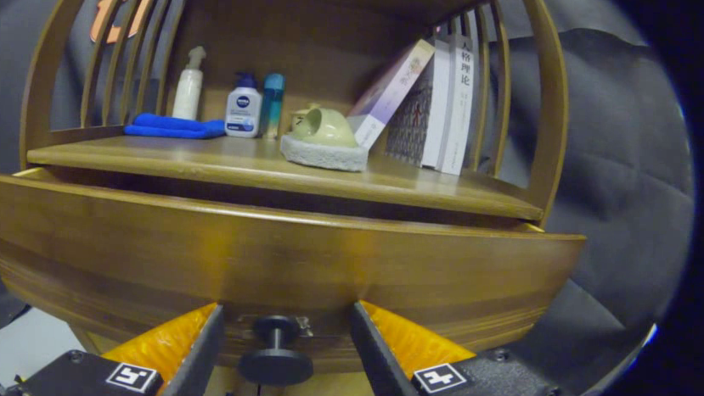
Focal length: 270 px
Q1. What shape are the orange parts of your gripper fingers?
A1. They look roughly triangular.

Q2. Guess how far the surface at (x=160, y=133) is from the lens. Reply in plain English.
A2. The camera depth at the surface at (x=160, y=133) is 30.9 centimetres.

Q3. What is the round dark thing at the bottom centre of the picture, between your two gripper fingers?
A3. It is the knob on the front of the wooden drawer.

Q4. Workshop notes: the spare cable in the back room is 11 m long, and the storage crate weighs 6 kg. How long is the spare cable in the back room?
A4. The spare cable is 11 m long.

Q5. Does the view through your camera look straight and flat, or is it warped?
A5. The view is warped by a wide-angle lens, with straight edges looking curved.

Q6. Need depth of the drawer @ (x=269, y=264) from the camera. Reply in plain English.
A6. The drawer @ (x=269, y=264) is at a depth of 12.8 centimetres.

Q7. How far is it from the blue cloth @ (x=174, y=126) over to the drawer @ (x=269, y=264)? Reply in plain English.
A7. The straight-line distance between the blue cloth @ (x=174, y=126) and the drawer @ (x=269, y=264) is 32.8 centimetres.

